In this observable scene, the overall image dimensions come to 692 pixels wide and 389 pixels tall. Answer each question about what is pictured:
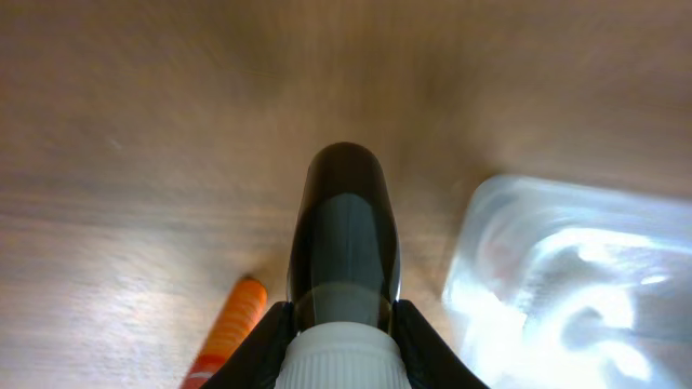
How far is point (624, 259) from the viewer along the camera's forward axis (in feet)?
0.818

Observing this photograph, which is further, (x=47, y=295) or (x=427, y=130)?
(x=47, y=295)

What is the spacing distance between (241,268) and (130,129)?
0.121m

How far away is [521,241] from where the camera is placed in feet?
0.810

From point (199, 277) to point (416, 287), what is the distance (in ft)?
0.539

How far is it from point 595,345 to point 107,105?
15.67 inches

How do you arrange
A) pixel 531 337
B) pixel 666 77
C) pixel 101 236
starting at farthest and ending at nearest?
pixel 531 337
pixel 101 236
pixel 666 77

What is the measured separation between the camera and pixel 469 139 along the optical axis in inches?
8.78

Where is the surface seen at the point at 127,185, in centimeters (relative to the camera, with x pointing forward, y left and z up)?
(24.1, 15.2, 0.7)

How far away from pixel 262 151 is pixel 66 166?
0.137 m

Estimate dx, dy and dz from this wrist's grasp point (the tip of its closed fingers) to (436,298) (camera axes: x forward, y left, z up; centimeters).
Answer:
(17.1, -6.9, -4.5)

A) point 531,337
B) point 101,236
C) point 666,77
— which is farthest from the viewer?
point 531,337

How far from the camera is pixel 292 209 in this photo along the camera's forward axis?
243 millimetres

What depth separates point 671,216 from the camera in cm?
23.7

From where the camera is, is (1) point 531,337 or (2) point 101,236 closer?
(2) point 101,236

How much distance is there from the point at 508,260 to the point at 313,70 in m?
0.189

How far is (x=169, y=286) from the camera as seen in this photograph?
26.9 cm

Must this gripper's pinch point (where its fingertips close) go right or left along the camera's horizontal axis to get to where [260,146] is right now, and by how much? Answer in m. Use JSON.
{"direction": "left", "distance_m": 0.055}

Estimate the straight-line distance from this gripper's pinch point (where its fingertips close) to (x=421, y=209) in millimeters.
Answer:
156

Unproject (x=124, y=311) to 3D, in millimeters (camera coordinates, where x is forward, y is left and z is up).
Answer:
(279, 178, -93)

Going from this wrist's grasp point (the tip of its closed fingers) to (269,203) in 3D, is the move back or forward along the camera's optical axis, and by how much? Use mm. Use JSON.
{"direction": "forward", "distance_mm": 147}

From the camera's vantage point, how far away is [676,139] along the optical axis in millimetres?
219

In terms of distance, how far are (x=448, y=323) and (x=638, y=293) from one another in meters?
0.142

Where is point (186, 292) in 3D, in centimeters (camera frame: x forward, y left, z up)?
(27.0, 12.4, -7.5)

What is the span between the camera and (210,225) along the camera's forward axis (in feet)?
0.819

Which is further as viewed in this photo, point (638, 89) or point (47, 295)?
point (47, 295)

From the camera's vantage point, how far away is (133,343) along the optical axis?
29.0 centimetres
